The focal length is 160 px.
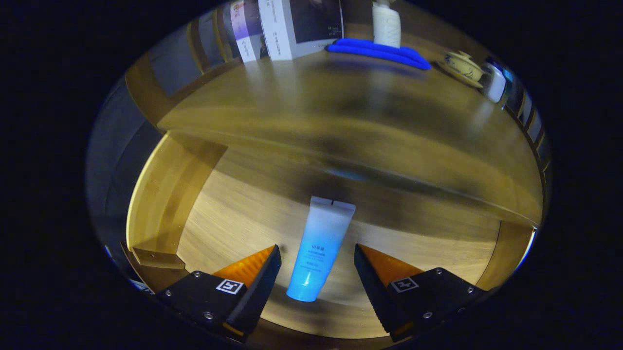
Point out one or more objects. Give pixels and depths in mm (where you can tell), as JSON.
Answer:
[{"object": "folded blue cloth", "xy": [379, 51]}, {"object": "wooden drawer", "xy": [161, 194]}, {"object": "white wrapped roll", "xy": [387, 25]}, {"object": "small lidded ceramic pot", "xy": [463, 65]}, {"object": "white-to-blue squeeze tube", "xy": [321, 248], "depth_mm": 108}, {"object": "countertop", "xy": [340, 107]}]

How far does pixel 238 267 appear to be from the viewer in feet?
0.295

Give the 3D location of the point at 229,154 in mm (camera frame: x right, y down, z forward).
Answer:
(-124, -44, 202)

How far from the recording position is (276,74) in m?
0.102

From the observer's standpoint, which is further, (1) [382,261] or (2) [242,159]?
(2) [242,159]

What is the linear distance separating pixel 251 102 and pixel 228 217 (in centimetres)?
14.6

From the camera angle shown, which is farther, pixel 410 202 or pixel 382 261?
pixel 410 202

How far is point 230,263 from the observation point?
0.447 feet

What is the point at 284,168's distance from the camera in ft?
0.609

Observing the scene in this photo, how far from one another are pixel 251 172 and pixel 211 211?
78 millimetres

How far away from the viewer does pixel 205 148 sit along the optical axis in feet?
0.544

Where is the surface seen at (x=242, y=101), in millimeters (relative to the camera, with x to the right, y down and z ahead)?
(-48, -59, 82)

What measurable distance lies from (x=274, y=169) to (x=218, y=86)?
13.0 centimetres

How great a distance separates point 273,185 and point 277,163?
3.4cm

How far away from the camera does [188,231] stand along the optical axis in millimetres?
154

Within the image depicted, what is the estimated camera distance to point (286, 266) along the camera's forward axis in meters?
0.137

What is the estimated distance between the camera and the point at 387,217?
15.0 centimetres

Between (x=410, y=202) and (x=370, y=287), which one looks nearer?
(x=370, y=287)
